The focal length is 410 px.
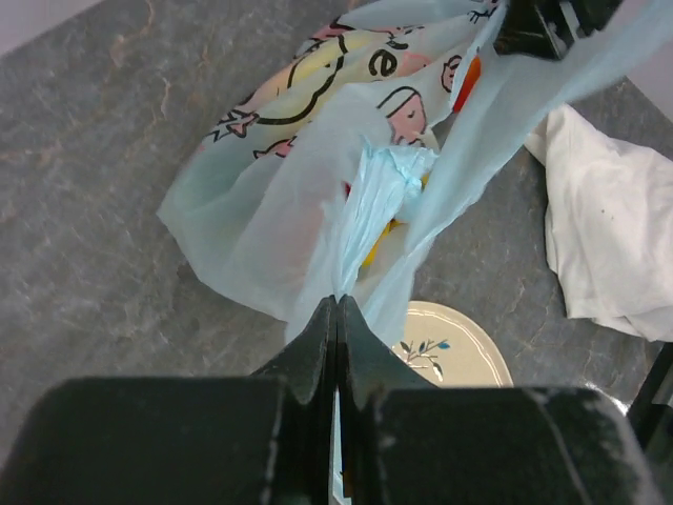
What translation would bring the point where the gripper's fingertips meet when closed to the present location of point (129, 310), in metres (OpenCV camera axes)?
(-0.182, 0.031, 0.205)

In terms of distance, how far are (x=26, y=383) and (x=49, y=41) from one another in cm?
31.2

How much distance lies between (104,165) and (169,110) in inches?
3.20

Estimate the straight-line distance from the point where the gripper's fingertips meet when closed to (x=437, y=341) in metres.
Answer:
0.283

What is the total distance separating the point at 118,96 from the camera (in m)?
0.392

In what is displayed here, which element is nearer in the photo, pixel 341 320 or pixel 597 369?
pixel 341 320

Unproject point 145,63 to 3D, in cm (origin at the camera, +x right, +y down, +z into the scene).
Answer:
(-19.6, -18.9, 40.5)

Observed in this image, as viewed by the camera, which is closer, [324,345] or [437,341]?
[324,345]

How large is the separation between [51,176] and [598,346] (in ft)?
1.919

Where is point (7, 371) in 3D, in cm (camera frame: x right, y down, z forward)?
(-26.5, 9.4, 32.3)

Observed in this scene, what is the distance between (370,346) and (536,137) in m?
0.472

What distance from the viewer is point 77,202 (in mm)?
363

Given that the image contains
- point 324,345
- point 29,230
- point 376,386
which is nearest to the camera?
point 376,386

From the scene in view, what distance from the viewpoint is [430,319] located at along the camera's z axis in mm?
410

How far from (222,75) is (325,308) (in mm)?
377

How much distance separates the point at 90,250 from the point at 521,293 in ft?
1.411

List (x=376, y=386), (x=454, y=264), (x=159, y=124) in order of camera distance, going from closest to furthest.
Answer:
(x=376, y=386)
(x=159, y=124)
(x=454, y=264)

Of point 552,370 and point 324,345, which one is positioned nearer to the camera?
point 324,345

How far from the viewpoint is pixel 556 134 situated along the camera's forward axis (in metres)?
0.459

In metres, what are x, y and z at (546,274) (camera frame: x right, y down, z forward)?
(0.231, 0.023, 0.466)

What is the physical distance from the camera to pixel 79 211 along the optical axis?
361 mm

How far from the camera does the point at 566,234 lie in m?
0.466

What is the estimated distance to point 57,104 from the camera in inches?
14.82

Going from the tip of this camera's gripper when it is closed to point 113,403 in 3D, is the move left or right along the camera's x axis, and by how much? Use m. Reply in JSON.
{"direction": "left", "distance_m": 0.016}

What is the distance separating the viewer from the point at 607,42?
0.312 metres

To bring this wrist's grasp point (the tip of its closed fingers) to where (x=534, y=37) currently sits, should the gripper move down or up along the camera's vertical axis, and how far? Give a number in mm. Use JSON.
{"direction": "up", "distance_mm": 192}

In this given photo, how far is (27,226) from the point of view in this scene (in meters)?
0.349
